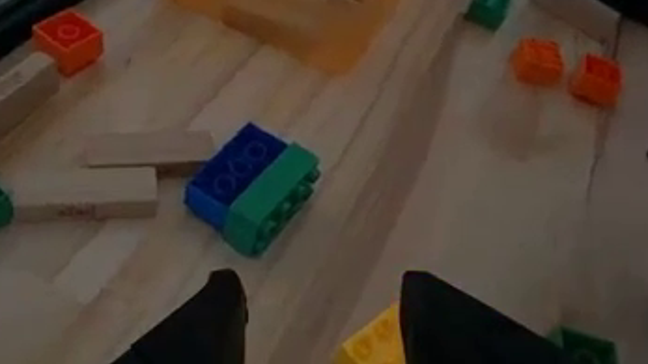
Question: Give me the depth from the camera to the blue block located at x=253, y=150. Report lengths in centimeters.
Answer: 35.5 centimeters

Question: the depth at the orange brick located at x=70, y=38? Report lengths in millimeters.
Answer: 386 millimeters

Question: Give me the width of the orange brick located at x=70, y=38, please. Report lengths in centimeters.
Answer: 3.9 centimeters

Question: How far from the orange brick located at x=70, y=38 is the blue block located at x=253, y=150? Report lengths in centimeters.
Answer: 14.3 centimeters

